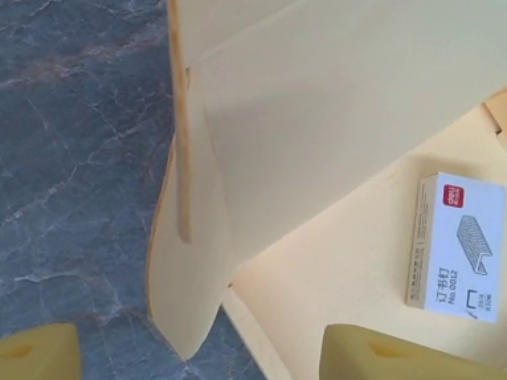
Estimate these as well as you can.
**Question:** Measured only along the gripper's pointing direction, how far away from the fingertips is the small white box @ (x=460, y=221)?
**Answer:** 4.3 in

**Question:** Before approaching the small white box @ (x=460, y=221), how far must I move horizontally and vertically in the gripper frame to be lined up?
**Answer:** right: 4.1 in and down: 1.7 in

